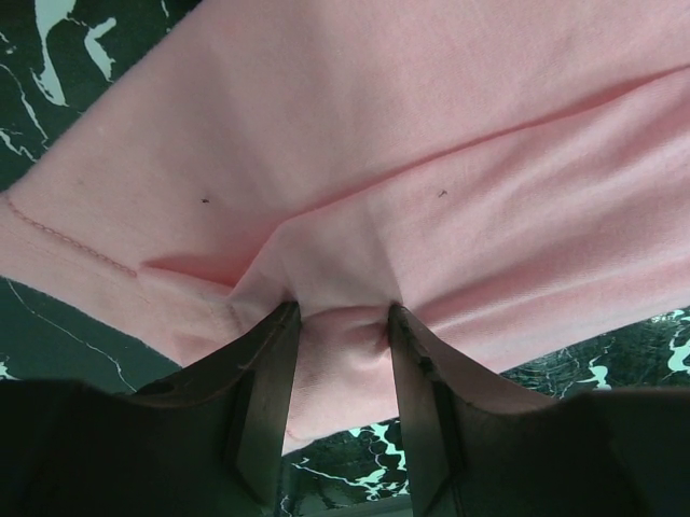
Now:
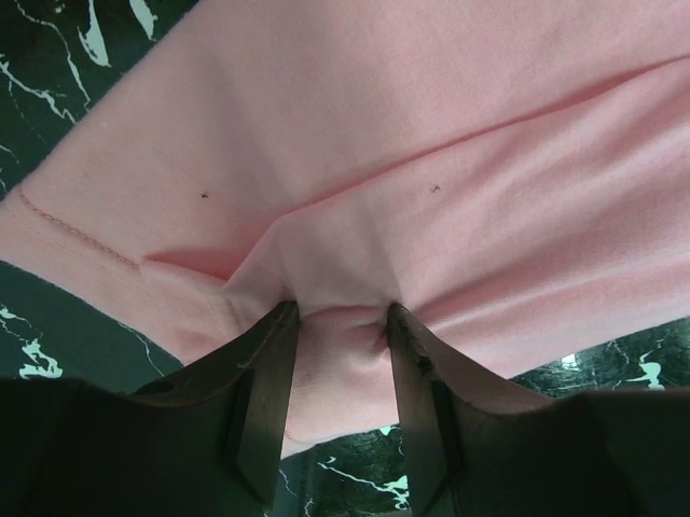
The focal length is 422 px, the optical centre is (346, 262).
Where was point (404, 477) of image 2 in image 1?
[376, 473]
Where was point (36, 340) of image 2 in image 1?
[2, 363]
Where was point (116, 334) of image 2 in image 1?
[87, 354]
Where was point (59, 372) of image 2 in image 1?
hidden
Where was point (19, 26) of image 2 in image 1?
out of view
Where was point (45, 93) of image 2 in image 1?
[0, 130]
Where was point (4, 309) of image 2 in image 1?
out of view
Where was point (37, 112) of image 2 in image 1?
out of view
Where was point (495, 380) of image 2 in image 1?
on the gripper
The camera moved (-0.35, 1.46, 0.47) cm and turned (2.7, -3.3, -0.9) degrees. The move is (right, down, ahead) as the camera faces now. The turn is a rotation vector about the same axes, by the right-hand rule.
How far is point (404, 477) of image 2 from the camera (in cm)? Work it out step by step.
Same point in image 1: (376, 473)
Lens distortion: small
Without the rotation = (376, 473) rotated by (-2.7, 3.3, 0.9) degrees = (398, 500)
Shift in y = 500 - 477 = 23 px
Pixels from centre = 500 - 262 = 238 px
Depth = (focal length · move down - pixels from centre · move ahead) / shift = (422 · 1.46 - 238 · 0.47) / 23 = (616.12 - 111.86) / 23 = 504.26 / 23 = 21.9 cm
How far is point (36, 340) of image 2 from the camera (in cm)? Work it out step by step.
Same point in image 1: (2, 363)
Lens distortion: small
Without the rotation = (2, 363) rotated by (-2.7, 3.3, 0.9) degrees = (35, 374)
Shift in y = 374 - 340 = 34 px
Pixels from centre = 374 - 262 = 112 px
Depth = (focal length · move down - pixels from centre · move ahead) / shift = (422 · 1.46 - 112 · 0.47) / 34 = (616.12 - 52.64) / 34 = 563.48 / 34 = 16.6 cm
